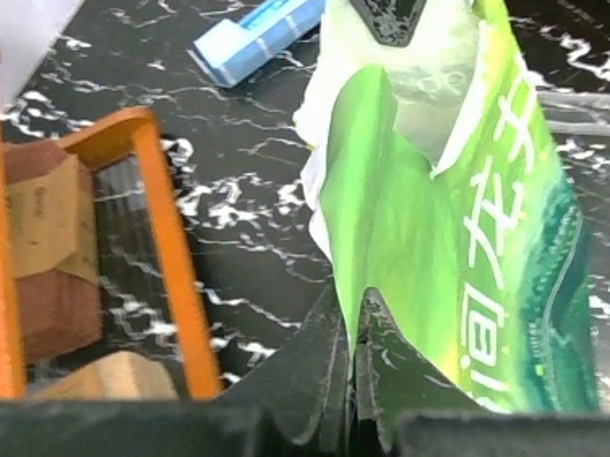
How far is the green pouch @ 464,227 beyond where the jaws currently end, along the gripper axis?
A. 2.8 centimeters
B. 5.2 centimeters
B

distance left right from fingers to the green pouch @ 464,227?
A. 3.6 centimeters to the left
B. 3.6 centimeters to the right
B

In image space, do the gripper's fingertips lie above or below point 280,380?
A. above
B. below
A

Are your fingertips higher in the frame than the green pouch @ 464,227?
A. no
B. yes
A

